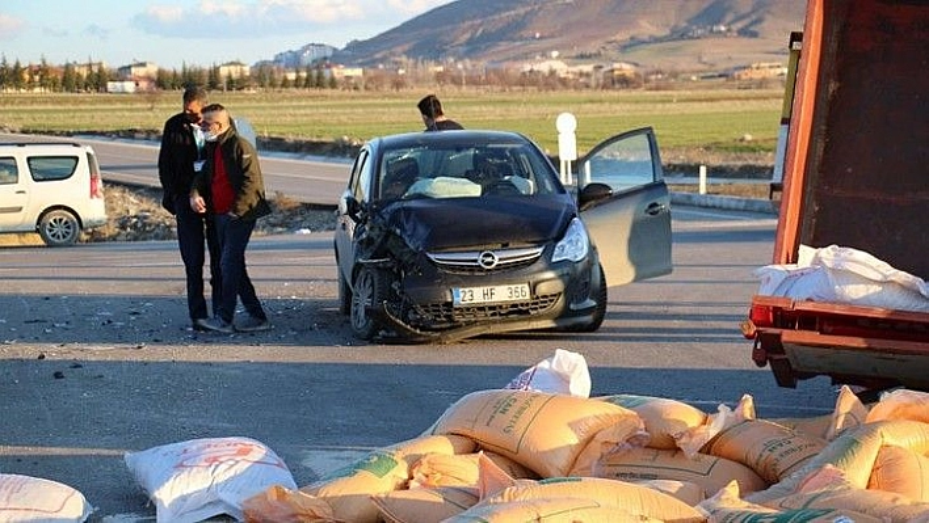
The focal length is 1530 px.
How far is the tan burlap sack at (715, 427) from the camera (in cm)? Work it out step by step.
Opposite edges: (678, 447), (754, 400)
Physical size ≈ 36.9 cm
Apparent size = √((754 − 678)² + (447 − 400)²) = 89 px
Depth = focal length × physical size ÷ apparent size = 1530 × 36.9 ÷ 89 = 634.3 cm
